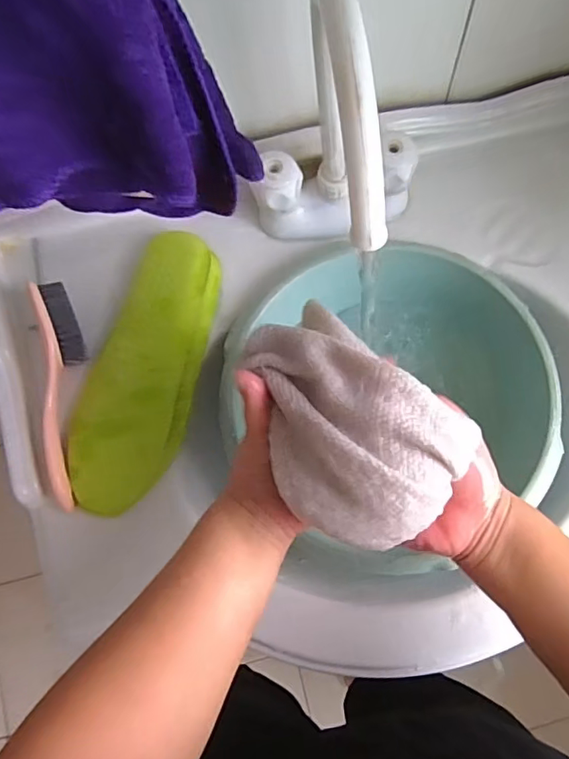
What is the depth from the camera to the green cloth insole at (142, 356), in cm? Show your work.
Opposite edges: (201, 238), (90, 514)
True span across the line of sight ≈ 25.6 cm
Apparent span = √((201 - 90)² + (514 - 238)²) = 297 px
Focal length ≈ 530 px
Distance = focal length · true span / apparent span = 530 · 25.6 / 297 = 45.7 cm
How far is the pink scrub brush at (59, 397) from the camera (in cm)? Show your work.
Opposite edges: (38, 287), (54, 504)
True span across the line of sight ≈ 18.2 cm
Apparent span = √((54 - 38)² + (504 - 287)²) = 218 px
Distance = focal length · true span / apparent span = 530 · 18.2 / 218 = 44.2 cm
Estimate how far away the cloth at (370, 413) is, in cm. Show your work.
Opposite edges: (307, 303), (421, 534)
True span across the line of sight ≈ 15.2 cm
Apparent span = √((421 - 307)² + (534 - 303)²) = 258 px
Distance = focal length · true span / apparent span = 530 · 15.2 / 258 = 31.2 cm
